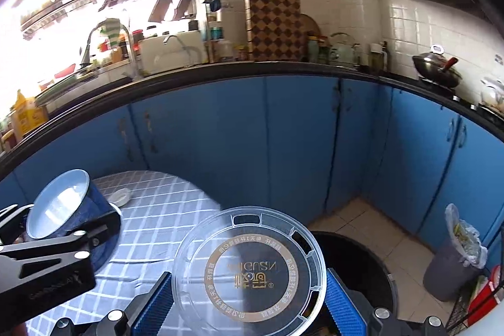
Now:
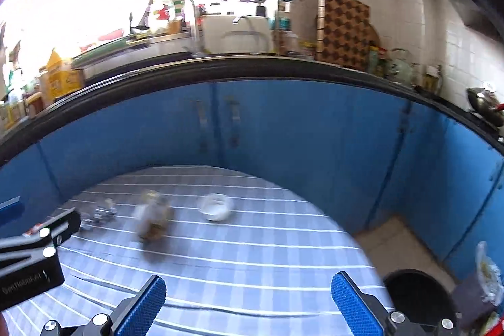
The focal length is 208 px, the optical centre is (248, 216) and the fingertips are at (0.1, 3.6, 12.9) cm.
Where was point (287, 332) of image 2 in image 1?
[139, 274]
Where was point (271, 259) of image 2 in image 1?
[142, 226]
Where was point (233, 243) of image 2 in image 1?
[126, 219]
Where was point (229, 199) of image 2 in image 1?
[131, 191]
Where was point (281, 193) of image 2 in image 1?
[171, 180]
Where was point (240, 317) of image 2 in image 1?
[112, 264]
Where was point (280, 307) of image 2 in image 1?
[139, 256]
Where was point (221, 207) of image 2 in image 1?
[124, 197]
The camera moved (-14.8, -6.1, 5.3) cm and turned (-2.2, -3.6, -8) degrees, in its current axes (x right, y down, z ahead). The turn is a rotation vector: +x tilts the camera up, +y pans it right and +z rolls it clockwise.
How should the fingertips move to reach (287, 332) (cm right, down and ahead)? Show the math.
In image 1: (139, 274)
Lens distortion: too large to triangulate
Depth by eye ≈ 15.5 cm
Right of the camera ≈ 3.4 cm
Down from the camera ≈ 9.9 cm
Offset = (right, down, depth) - fingertips = (3.4, 9.9, 15.5) - (0.1, 3.6, 12.9) = (3.3, 6.3, 2.6) cm
Would closing now pinch that exact spot? no
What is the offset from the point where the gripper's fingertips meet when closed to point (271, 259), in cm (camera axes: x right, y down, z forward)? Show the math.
In image 1: (142, 226)
Lens distortion: too large to triangulate
Depth by eye ≈ 21.2 cm
Right of the camera = (x - centre x) × depth / focal length = (271 - 248) × 21.2 / 208 = 2.3 cm
Down from the camera = (y - centre y) × depth / focal length = (259 - 216) × 21.2 / 208 = 4.4 cm
Offset = (right, down, depth) - fingertips = (2.3, 4.4, 21.2) - (0.1, 3.6, 12.9) = (2.2, 0.8, 8.3) cm
Would closing now pinch that exact spot? no
